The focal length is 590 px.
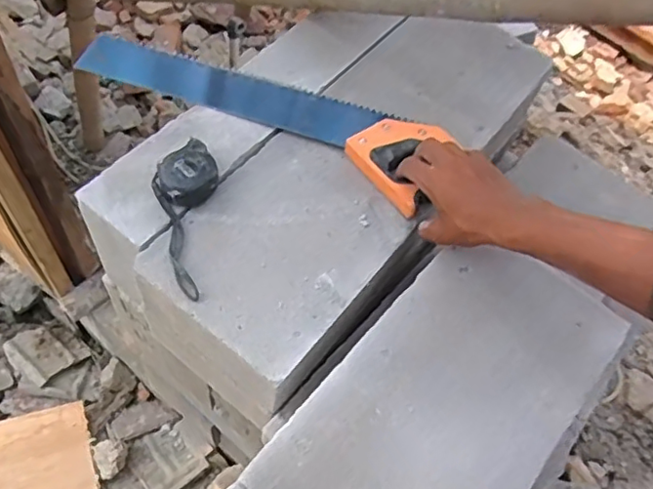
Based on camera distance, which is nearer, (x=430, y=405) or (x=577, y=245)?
(x=577, y=245)

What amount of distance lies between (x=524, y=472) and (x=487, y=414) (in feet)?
0.19

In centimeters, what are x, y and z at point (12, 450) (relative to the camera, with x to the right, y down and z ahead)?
(-72.1, 47.2, 133.2)

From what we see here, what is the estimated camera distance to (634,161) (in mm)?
1773

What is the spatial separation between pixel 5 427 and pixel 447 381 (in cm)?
122.1

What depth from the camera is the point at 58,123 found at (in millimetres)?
1710

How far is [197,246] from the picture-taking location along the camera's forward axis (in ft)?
1.98

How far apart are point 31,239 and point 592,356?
1017 mm

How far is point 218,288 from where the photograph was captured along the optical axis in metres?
0.58

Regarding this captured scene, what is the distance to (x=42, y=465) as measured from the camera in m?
1.33

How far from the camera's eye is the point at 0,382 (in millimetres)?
1456

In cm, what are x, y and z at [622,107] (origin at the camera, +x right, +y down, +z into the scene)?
(95.1, -44.0, 192.2)

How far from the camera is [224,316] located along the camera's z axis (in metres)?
0.57

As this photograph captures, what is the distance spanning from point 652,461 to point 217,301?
120.6 cm

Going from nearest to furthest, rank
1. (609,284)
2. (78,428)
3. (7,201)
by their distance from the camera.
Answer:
(609,284), (7,201), (78,428)

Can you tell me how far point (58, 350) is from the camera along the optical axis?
60.00 inches

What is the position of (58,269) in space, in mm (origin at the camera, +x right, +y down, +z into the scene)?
(-574, 54, 1247)

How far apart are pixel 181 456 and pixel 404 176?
41.17 inches

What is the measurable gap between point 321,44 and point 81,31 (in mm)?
776

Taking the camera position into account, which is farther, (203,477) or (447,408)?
(203,477)

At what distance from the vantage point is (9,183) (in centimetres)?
100.9

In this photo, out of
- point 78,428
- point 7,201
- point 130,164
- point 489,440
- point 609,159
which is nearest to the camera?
point 489,440

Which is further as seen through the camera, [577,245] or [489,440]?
[489,440]
